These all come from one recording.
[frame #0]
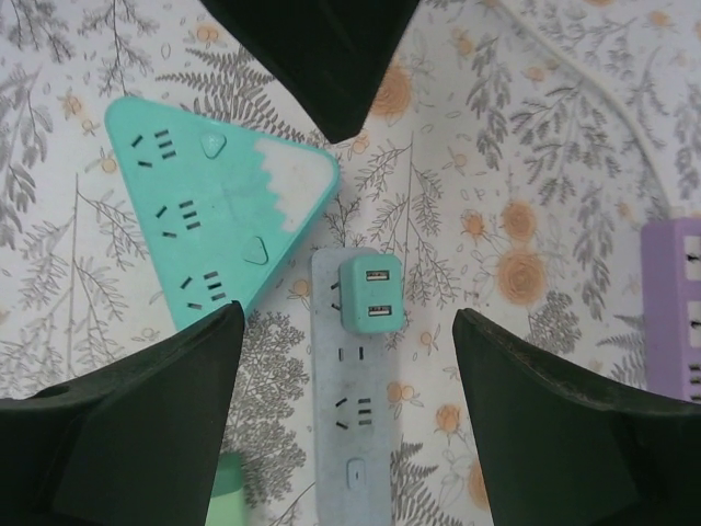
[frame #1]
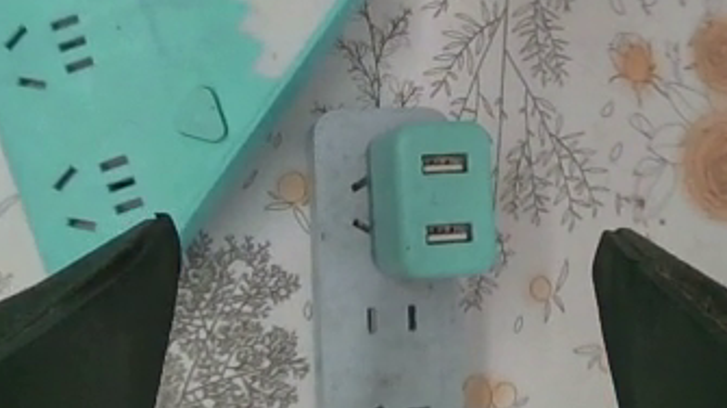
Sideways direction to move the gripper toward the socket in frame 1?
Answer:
Left
